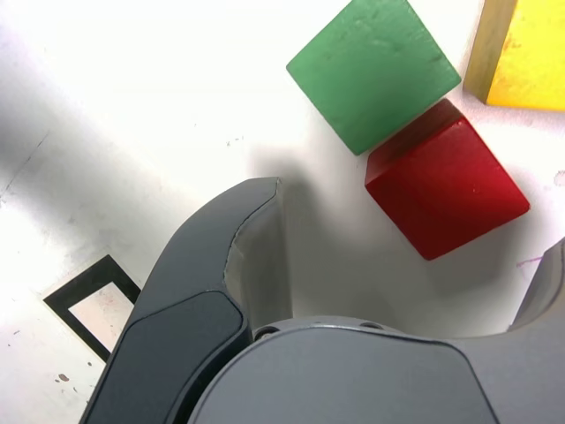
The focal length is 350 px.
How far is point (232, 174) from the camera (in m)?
0.185
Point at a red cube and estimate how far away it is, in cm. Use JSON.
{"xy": [434, 177], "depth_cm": 11.9}
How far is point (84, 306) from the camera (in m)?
0.277
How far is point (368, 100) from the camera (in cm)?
11.3
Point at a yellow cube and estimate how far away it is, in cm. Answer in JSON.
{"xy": [516, 64], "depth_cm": 9.8}
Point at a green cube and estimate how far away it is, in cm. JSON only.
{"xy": [373, 70], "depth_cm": 10.9}
